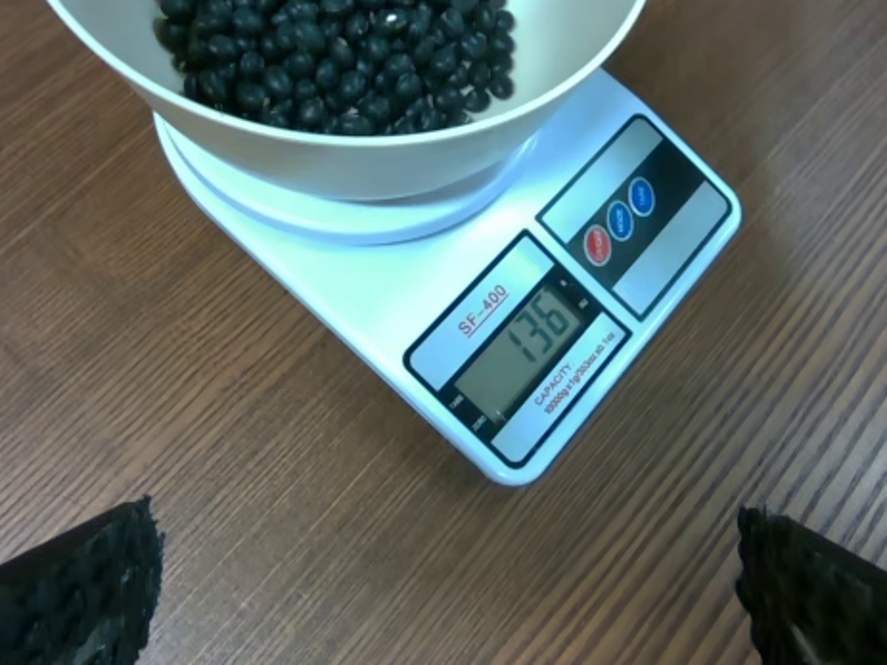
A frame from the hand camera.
1. Picture-wise, is the display near (527, 345) up or down from the bowl near (573, 10)?
down
2. Is the display near (527, 345) less broad than 1cm? (Y/N)
N.
3. With respect to the display near (527, 345), what is the relative position of the crisp scale near (502, 284) along the camera's left/right, up/down and forward/back axes? (in cm) Use signs: + is right and up and forward.
(-0.9, +2.2, +0.2)
